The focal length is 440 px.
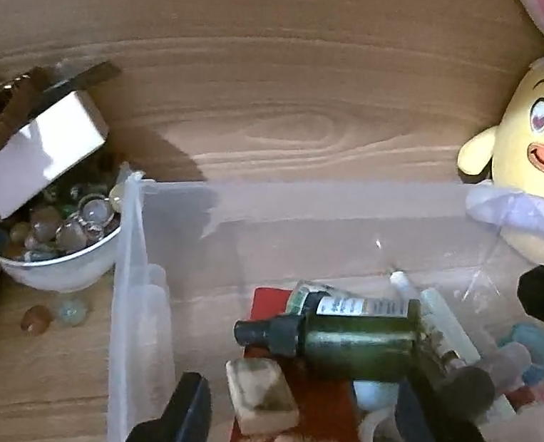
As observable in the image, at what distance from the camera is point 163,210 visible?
0.23 m

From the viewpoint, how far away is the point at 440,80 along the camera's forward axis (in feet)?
1.08

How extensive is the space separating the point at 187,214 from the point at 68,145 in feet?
0.24

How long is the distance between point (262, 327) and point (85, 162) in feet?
0.48

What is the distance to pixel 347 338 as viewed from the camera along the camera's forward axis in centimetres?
18.7

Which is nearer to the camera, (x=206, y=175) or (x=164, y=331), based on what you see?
(x=164, y=331)

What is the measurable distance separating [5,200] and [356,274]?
0.729 feet

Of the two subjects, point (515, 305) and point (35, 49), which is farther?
point (515, 305)

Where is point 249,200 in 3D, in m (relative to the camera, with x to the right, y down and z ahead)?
(-0.012, -0.011, 0.235)

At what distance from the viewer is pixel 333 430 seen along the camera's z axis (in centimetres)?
17.1

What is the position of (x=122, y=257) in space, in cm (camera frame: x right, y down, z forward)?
(-6.2, 1.4, 17.5)

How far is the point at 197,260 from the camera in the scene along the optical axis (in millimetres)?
256

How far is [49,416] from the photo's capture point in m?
0.19

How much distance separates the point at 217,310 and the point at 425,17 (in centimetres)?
25.7

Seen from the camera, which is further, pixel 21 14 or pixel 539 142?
pixel 539 142

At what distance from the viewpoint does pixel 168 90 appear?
281 mm

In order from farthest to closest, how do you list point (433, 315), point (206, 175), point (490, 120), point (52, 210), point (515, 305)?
point (490, 120)
point (206, 175)
point (515, 305)
point (433, 315)
point (52, 210)

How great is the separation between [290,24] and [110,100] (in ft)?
0.42

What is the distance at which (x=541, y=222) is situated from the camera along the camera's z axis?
10.11 inches

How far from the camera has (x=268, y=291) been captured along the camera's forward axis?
0.867 feet

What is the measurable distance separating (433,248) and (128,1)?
259 mm

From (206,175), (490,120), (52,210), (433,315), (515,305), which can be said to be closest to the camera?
(52,210)

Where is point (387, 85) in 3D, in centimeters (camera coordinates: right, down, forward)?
(8.8, -10.8, 32.3)
